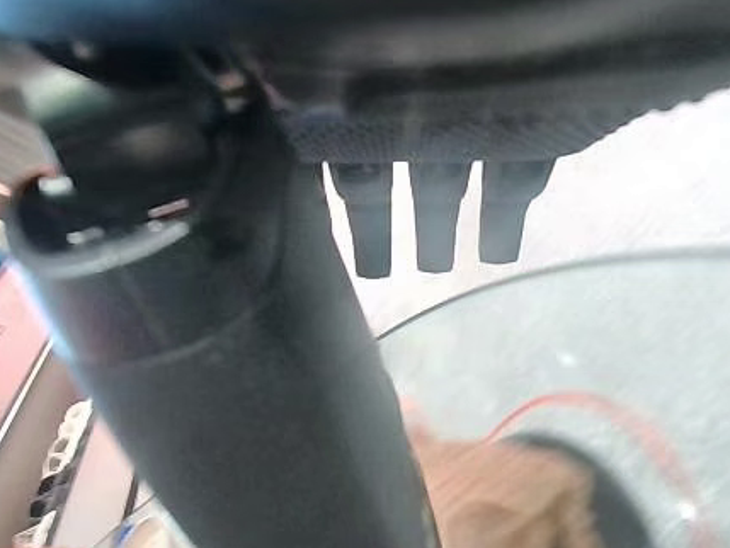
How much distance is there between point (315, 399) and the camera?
62mm

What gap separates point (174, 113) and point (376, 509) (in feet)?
0.18

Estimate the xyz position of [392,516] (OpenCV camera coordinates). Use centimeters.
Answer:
(0.4, 3.6, 7.3)

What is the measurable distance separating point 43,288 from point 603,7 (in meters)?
0.06

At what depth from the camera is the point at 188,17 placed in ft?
0.16

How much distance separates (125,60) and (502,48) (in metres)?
0.04

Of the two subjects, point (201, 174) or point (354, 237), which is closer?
point (201, 174)

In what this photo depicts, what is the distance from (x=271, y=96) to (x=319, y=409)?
3.6 cm

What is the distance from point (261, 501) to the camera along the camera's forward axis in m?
0.07

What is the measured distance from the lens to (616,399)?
0.56 meters

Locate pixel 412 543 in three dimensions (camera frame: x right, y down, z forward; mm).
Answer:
(8, 42, 78)

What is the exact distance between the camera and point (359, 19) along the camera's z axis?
0.05m

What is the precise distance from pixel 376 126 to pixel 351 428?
0.125 feet

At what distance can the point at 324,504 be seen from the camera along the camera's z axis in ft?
0.22

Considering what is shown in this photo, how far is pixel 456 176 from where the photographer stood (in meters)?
0.10

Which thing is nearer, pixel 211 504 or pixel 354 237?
pixel 211 504

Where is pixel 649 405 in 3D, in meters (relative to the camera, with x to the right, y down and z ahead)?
(0.302, 0.140, 0.516)

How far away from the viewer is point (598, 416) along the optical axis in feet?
1.85

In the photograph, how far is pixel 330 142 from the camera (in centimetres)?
6.6

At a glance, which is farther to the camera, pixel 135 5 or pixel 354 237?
pixel 354 237
